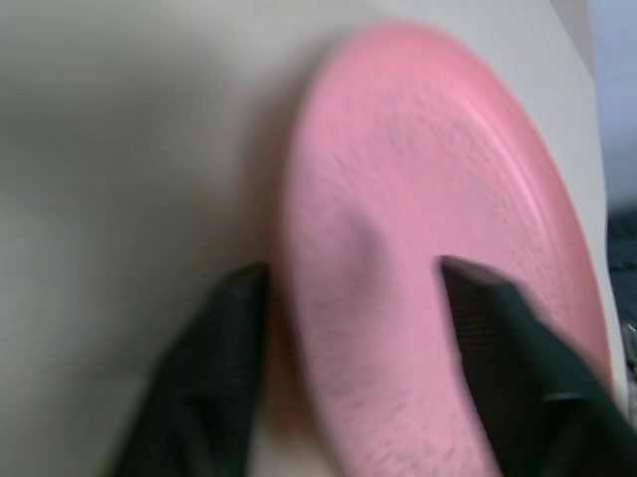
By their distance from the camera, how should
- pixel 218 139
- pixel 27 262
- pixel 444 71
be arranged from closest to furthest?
pixel 27 262
pixel 218 139
pixel 444 71

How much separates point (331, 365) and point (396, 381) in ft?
0.093

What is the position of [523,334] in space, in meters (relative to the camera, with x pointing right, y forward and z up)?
(0.037, 0.070, -0.017)

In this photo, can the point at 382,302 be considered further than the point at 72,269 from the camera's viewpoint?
Yes

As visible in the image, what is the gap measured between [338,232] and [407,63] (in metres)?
0.098

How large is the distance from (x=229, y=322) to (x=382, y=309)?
65 millimetres

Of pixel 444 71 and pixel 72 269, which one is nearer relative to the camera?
pixel 72 269

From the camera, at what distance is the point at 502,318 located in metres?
0.073

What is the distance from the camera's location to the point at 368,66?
0.154 m

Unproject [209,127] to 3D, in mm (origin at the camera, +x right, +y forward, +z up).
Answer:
(-28, 103, 29)

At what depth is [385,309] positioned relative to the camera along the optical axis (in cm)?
12.4

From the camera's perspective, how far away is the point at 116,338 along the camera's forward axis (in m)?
0.081

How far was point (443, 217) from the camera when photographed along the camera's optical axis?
16.6 centimetres

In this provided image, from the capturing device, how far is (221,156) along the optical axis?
0.104 metres

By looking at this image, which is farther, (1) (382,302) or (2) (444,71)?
(2) (444,71)

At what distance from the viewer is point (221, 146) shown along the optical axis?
104 mm

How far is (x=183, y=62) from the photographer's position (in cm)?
10.4

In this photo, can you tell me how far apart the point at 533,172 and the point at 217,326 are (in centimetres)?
21.6

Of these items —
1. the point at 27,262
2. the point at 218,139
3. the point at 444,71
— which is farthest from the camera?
the point at 444,71

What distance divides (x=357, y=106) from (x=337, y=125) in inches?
0.64

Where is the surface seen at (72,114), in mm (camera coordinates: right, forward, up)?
(-52, 84, 27)

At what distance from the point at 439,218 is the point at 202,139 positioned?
10.3 centimetres

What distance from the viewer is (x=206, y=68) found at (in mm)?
108
